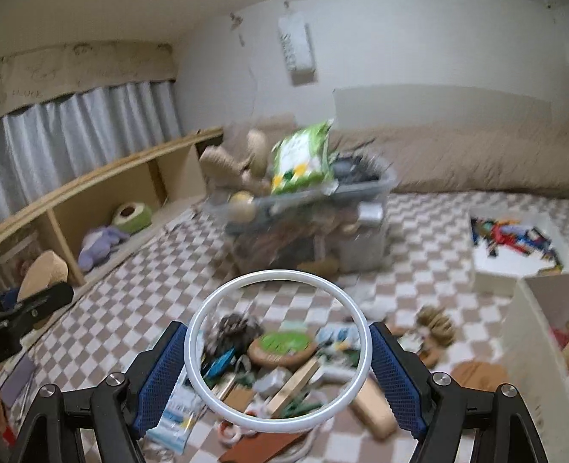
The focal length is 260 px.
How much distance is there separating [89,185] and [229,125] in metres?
0.783

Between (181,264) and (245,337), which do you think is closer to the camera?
(245,337)

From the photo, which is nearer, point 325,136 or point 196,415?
point 196,415

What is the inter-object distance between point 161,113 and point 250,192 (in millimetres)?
1107

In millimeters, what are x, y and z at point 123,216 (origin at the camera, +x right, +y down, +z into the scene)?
(-617, -69, 876)

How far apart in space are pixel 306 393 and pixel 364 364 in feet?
0.804

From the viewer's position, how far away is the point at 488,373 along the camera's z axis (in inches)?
8.35

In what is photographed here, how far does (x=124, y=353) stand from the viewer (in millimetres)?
391

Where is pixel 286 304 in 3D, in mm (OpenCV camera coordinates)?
(5, 139, 489)

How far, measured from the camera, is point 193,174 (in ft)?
3.682

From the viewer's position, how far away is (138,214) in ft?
2.862

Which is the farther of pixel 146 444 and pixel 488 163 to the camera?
pixel 488 163

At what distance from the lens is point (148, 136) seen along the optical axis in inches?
45.19

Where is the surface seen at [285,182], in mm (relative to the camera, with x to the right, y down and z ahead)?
(3, -87, 460)

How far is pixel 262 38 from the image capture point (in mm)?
1046

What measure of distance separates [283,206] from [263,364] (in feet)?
0.909

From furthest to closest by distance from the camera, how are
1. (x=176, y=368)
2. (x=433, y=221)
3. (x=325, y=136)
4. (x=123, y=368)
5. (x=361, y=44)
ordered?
1. (x=361, y=44)
2. (x=433, y=221)
3. (x=325, y=136)
4. (x=123, y=368)
5. (x=176, y=368)

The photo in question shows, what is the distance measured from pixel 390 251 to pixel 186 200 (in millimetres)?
917

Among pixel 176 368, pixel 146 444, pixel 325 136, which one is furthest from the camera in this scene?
pixel 325 136

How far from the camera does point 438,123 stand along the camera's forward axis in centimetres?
97.0

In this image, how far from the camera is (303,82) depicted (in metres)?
1.108

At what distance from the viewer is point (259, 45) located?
1072mm

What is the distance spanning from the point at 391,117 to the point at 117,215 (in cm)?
121.5
